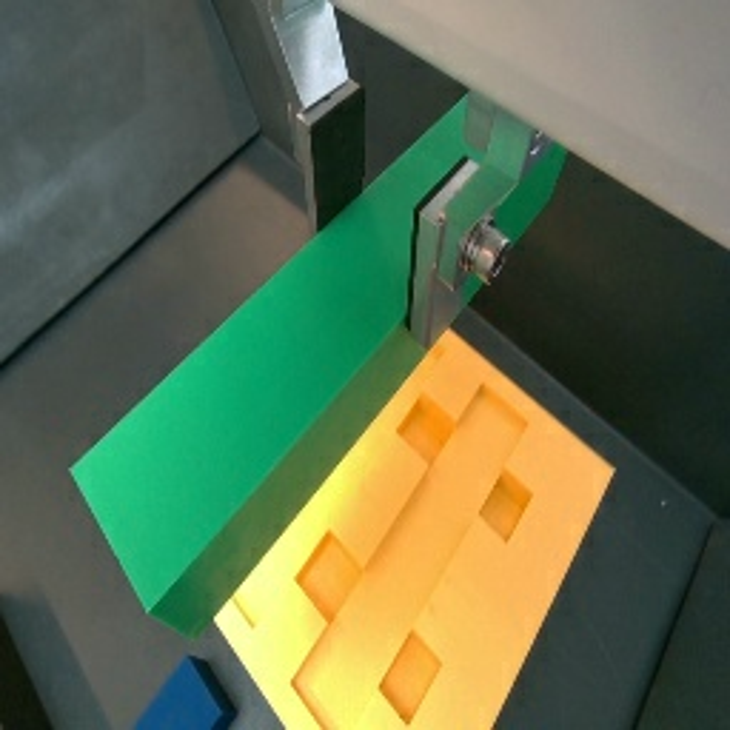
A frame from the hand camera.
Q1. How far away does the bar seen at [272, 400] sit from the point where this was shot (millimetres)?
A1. 133 millimetres

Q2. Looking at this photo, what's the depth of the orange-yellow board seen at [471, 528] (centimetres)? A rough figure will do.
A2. 29 centimetres

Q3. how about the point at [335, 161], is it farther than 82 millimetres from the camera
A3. yes

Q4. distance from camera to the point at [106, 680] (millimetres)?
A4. 313 millimetres

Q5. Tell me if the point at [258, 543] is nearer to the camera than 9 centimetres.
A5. no

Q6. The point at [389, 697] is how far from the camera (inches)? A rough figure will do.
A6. 11 inches

